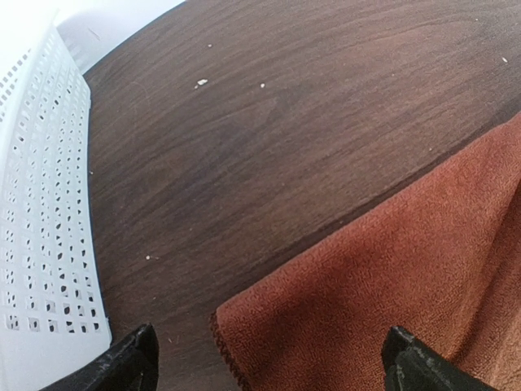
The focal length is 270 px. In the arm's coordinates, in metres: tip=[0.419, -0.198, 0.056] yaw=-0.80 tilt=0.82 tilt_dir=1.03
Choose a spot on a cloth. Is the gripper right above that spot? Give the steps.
Cloth: pixel (427, 264)
Spot straight below the gripper: (286, 336)
Gap right in the image ≈ 0.070 m
Gap up in the image ≈ 0.031 m
Image right, in the arm's axes = (cos(yaw), sin(yaw)) = (cos(-0.80), sin(-0.80)) = (0.697, -0.717)
Image up, in the arm's axes = (-sin(yaw), cos(yaw)) = (0.717, 0.697)
Move = gap right × image right + gap up × image up = 0.070 × (0.697, -0.717) + 0.031 × (0.717, 0.697) = (0.071, -0.029) m
Target = tip + move = (0.419, -0.198) + (0.071, -0.029) = (0.490, -0.227) m
Length of the move = √(0.071² + (-0.029)²) = 0.077 m
Lined up (within 0.02 m)? 0.077 ≥ 0.02, so no
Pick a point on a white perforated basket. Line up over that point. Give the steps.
White perforated basket: pixel (54, 330)
Spot straight below the gripper: (286, 336)
Gap right in the image ≈ -0.108 m
Gap up in the image ≈ -0.009 m, after correcting for the viewing angle (in raw pixels, the point is above the landing spot)
Image right, in the arm's axes = (cos(yaw), sin(yaw)) = (cos(-0.80), sin(-0.80)) = (0.697, -0.717)
Image up, in the arm's axes = (-sin(yaw), cos(yaw)) = (0.717, 0.697)
Move = gap right × image right + gap up × image up = -0.108 × (0.697, -0.717) + (-0.009) × (0.717, 0.697) = (-0.082, 0.071) m
Target = tip + move = (0.419, -0.198) + (-0.082, 0.071) = (0.337, -0.127) m
Length of the move = √((-0.082)² + 0.071²) = 0.108 m
Already lined up (within 0.02 m)? 0.108 ≥ 0.02, so no
